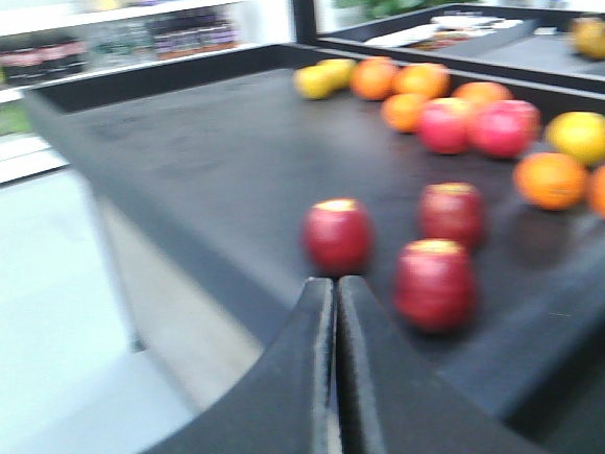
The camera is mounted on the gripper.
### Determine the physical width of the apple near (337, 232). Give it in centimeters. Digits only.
7.8

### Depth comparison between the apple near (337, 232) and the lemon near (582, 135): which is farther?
lemon

